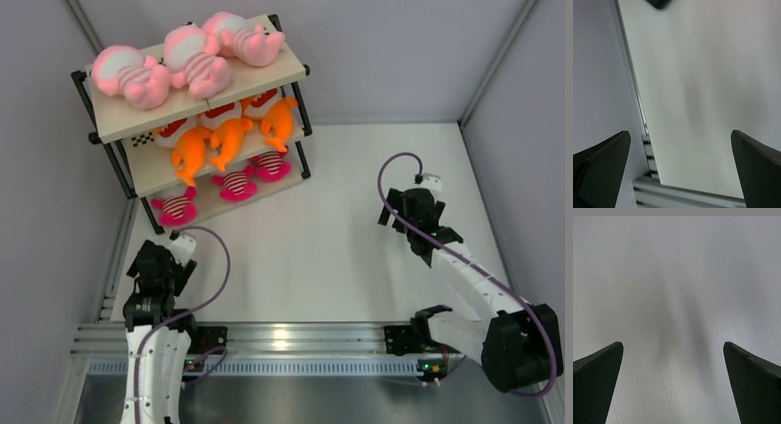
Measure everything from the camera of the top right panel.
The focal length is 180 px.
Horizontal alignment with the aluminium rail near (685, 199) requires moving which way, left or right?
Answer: right
